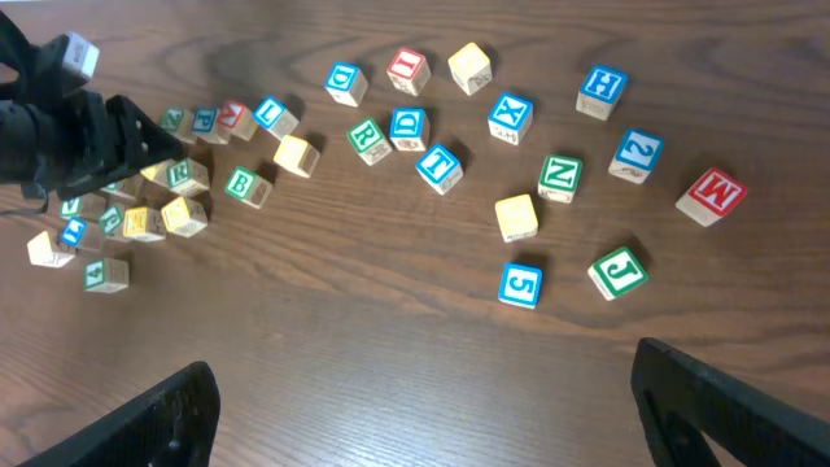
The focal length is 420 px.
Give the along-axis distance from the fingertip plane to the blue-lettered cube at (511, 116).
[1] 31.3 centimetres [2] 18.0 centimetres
1
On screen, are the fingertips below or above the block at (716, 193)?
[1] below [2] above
1
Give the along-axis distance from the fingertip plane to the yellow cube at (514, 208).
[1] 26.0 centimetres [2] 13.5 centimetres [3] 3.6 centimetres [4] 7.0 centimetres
1
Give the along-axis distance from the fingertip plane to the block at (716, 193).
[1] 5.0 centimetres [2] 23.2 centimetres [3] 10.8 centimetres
2
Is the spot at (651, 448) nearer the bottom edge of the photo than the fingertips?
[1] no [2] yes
2
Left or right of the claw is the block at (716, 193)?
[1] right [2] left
1
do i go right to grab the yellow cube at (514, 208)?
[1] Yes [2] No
1
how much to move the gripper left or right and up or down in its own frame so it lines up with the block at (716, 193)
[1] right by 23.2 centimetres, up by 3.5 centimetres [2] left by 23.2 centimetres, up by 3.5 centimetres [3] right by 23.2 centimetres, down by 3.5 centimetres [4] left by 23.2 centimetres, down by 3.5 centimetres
3
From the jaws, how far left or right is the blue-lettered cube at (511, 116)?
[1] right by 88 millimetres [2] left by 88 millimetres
1
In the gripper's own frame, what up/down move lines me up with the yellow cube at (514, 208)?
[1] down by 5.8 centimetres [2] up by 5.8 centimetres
1
